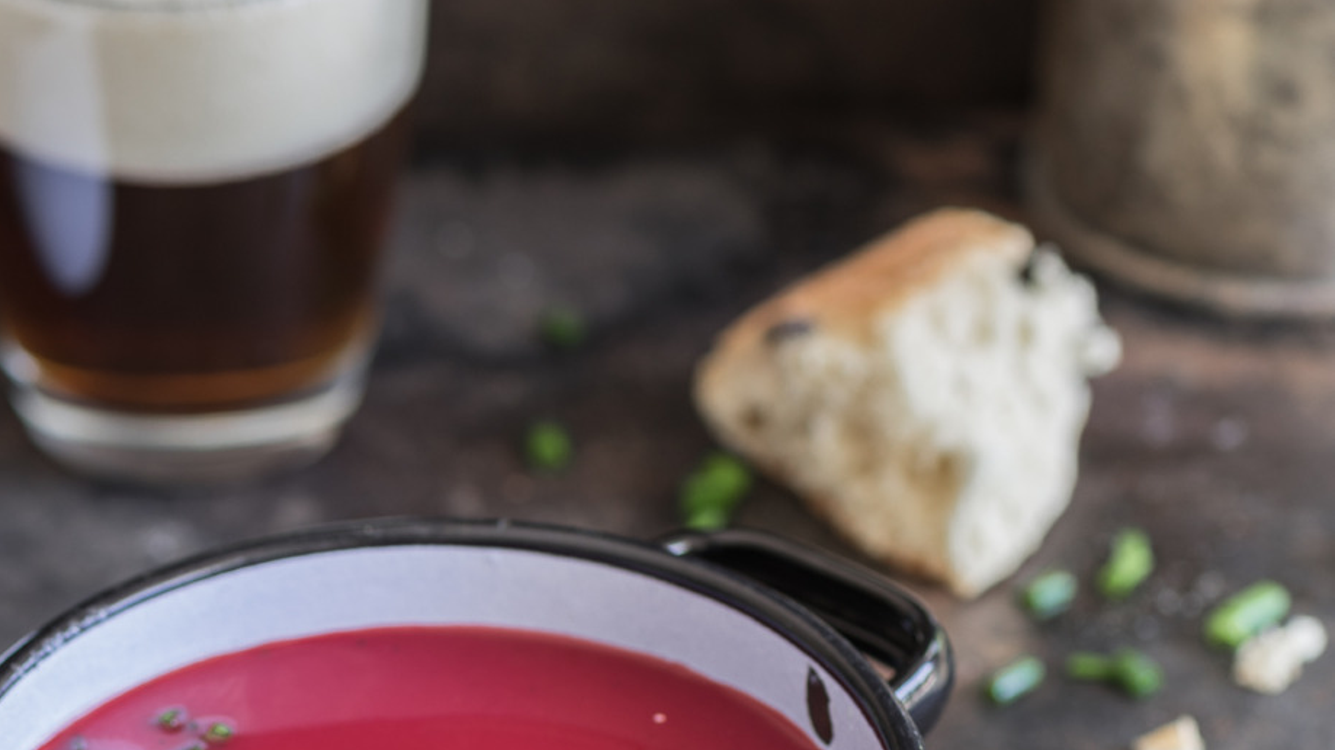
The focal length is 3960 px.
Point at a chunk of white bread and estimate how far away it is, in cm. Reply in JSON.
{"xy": [920, 391], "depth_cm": 65.6}
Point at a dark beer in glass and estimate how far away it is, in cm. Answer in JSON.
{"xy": [177, 103], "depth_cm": 64.0}
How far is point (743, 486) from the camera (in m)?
0.69
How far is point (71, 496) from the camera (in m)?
0.69
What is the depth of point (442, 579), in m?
0.54
